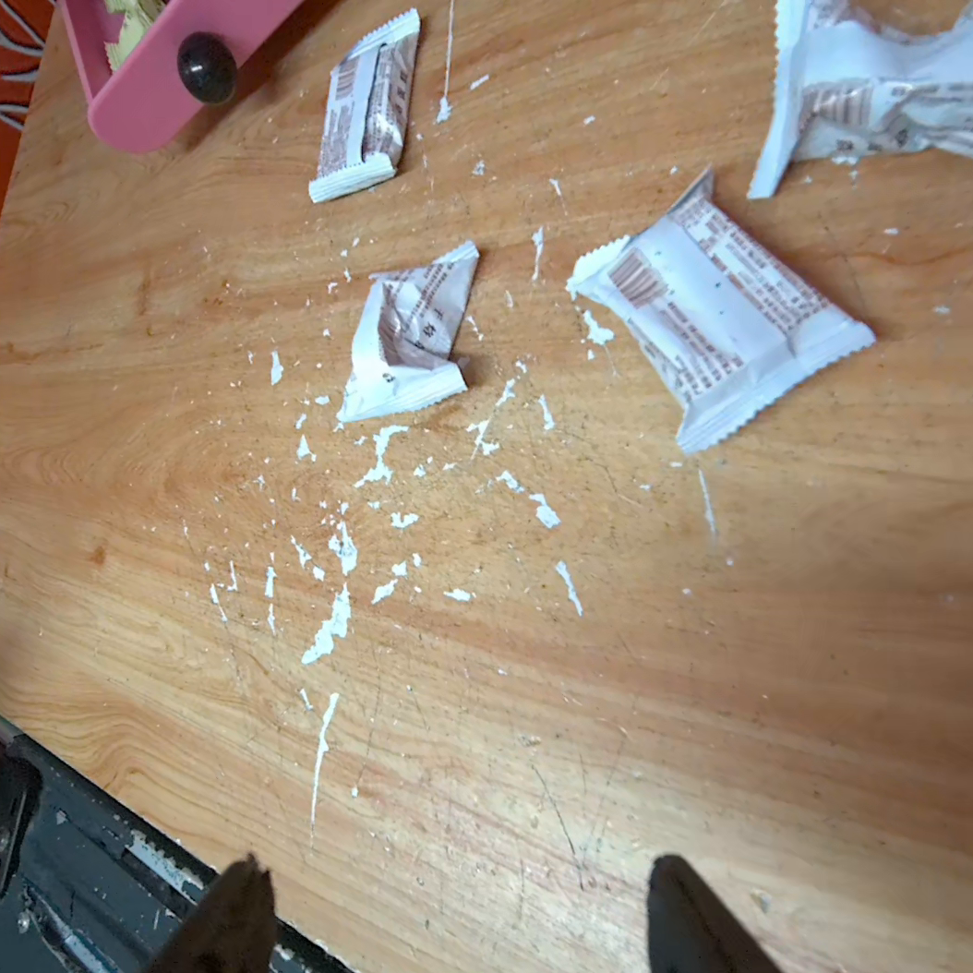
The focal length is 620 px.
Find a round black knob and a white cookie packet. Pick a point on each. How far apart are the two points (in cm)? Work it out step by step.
Round black knob: pixel (206, 59), depth ~ 33.9 cm
White cookie packet: pixel (735, 329), depth ~ 17.8 cm
Difference in the image plane ~ 28.8 cm
Depth difference = 33.9 - 17.8 = 16.1 cm
Straight-line distance = sqrt(difference in the image plane**2 + depth difference**2) = sqrt(28.8**2 + 16.1**2) = 33.0 cm
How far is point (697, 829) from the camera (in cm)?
17.9
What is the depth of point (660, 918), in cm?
9.0
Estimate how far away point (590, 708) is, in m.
0.202
